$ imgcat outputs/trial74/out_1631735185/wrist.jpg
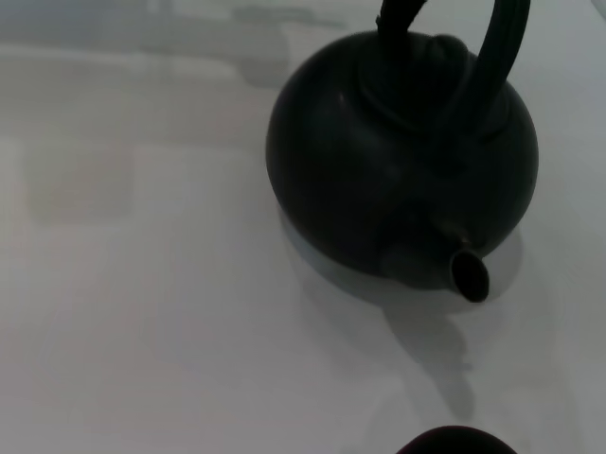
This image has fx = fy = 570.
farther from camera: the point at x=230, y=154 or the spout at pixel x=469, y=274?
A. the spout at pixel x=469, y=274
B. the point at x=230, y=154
B
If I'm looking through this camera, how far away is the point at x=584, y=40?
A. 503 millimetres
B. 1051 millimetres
A
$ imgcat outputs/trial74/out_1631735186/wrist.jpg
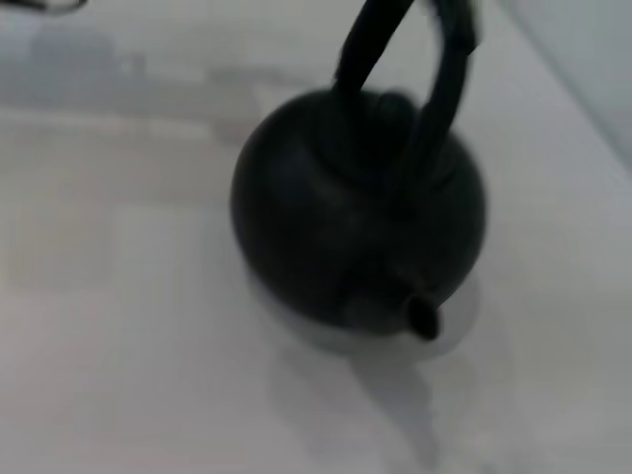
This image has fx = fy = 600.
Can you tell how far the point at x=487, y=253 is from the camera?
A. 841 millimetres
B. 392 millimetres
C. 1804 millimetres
B
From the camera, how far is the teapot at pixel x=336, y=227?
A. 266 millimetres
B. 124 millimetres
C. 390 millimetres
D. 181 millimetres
A
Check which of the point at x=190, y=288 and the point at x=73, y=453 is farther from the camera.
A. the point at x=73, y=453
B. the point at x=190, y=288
B
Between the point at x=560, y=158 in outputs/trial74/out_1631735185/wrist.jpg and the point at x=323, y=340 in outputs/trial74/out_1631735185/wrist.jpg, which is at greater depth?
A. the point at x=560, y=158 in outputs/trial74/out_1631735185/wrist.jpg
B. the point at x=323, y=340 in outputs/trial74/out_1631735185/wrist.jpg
A
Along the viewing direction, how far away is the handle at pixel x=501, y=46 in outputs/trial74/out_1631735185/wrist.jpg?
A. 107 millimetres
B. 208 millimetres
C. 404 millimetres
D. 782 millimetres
B
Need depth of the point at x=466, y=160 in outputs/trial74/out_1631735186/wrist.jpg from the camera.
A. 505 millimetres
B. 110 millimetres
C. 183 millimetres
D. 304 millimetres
D
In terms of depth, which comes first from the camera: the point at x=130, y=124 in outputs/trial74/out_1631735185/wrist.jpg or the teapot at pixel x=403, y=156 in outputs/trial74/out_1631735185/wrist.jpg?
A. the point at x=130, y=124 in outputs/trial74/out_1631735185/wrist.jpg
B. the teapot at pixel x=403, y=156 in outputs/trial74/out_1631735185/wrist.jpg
B
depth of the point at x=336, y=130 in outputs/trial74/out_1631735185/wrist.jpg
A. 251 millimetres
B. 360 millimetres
A
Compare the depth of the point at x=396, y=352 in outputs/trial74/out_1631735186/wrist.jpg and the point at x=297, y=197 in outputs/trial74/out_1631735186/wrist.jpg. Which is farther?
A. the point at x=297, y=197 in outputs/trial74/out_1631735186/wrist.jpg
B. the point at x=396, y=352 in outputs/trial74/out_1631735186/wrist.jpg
B
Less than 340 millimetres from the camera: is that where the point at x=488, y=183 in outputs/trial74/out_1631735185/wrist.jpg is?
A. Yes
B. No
A
